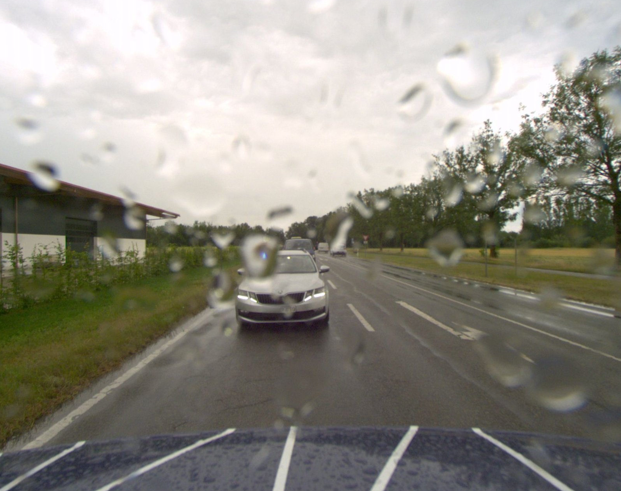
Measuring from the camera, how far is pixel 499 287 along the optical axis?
13991 millimetres

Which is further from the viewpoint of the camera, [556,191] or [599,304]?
[556,191]

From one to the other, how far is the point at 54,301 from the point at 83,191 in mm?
24517

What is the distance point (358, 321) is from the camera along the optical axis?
760 centimetres

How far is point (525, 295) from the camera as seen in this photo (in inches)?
493

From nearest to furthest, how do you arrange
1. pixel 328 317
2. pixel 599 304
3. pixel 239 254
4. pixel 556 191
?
pixel 328 317 → pixel 599 304 → pixel 556 191 → pixel 239 254

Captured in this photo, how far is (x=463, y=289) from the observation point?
1298 centimetres

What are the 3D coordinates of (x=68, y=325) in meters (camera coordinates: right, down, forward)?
(-6.32, 2.08, 8.94)

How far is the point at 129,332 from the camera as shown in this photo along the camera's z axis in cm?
647

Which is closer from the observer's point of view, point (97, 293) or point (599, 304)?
point (599, 304)

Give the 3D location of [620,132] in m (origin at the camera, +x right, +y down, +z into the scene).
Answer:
(15.59, -5.70, 18.83)

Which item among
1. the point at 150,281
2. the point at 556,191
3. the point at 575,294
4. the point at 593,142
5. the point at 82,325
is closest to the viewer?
the point at 82,325

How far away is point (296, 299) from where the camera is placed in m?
6.32

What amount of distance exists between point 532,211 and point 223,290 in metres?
20.6

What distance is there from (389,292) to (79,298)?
10.6 meters

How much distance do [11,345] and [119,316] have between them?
2515mm

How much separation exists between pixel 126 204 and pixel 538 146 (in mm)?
41347

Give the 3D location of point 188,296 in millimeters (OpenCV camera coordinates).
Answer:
(-4123, 1725, 11714)

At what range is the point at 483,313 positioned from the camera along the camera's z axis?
849 centimetres

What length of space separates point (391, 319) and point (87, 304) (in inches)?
381

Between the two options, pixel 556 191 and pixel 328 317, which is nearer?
pixel 328 317

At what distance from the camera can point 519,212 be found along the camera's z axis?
1248 inches

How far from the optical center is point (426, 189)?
4542cm
